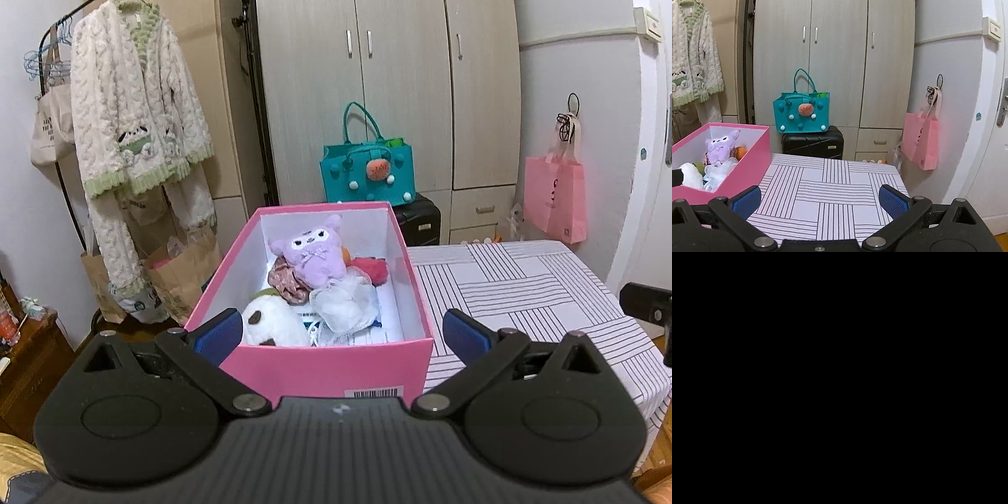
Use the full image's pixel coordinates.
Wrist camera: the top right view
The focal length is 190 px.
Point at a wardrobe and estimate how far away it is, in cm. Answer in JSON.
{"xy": [835, 44], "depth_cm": 103.1}
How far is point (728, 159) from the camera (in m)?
0.400
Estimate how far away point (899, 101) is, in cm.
120.0
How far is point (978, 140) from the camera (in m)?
0.604
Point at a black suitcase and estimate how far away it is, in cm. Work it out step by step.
Location: (813, 142)
Endpoints: (781, 138), (844, 143)
Apparent span = sqrt((844 - 781)^2 + (143 - 138)^2) = 63 px
True span: about 35.4 cm
Depth = focal length * true span / apparent span = 190 * 35.4 / 63 = 106.8 cm
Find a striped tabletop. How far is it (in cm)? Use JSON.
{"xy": [835, 197], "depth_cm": 41.8}
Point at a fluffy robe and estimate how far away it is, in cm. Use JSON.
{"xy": [682, 75], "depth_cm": 78.4}
